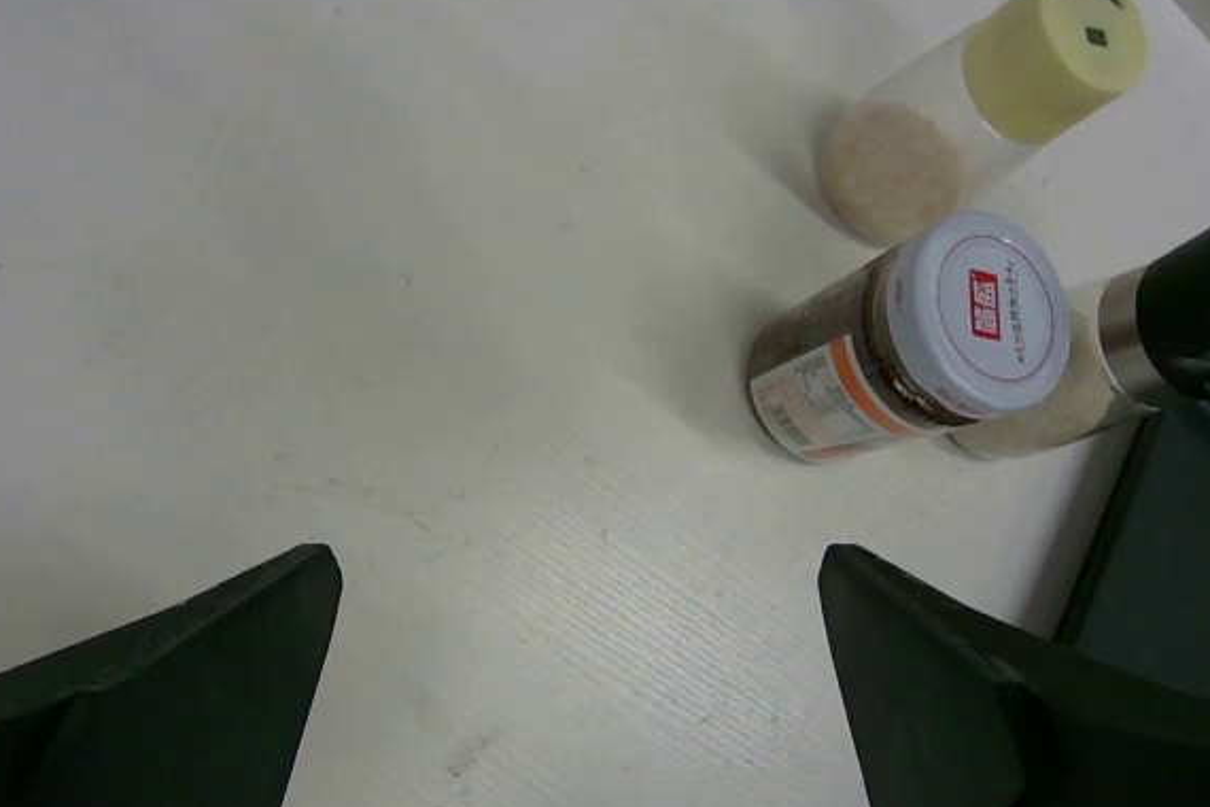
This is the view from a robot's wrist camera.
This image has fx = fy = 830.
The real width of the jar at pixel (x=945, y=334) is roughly 6 cm.
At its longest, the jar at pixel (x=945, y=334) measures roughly 11 cm.
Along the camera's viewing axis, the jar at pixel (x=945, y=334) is 23 cm out.
